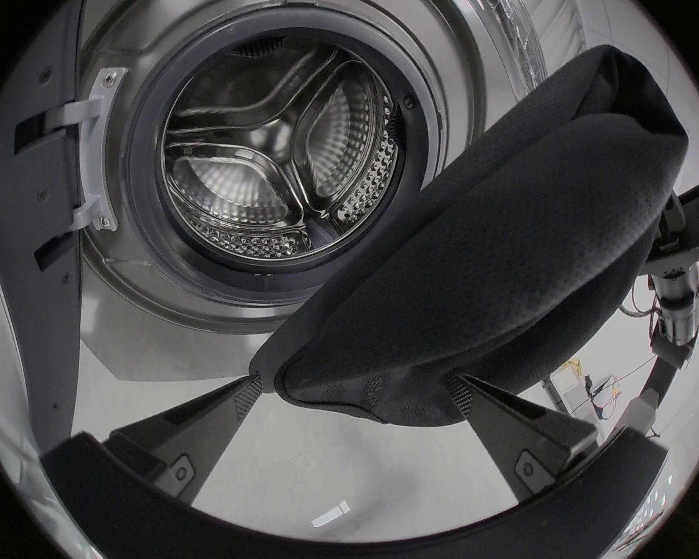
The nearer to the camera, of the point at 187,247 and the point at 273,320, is the point at 187,247.
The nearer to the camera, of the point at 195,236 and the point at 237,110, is the point at 195,236.
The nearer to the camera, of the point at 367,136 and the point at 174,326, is the point at 174,326.
